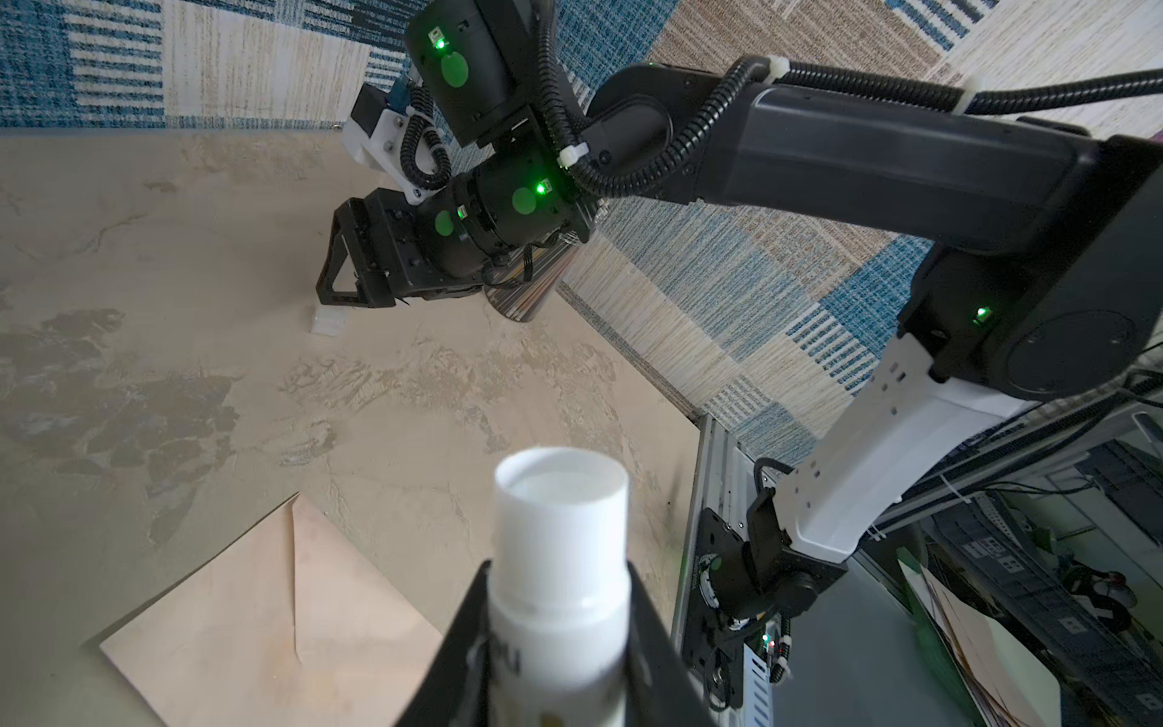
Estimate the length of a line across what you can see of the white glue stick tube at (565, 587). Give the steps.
Real size ~ 2.4 cm
Opposite edges: (487, 587), (630, 587)
Size in the image = 630 - 487 = 143 px
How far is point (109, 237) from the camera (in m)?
0.328
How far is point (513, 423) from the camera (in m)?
0.455
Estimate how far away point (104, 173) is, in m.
0.359
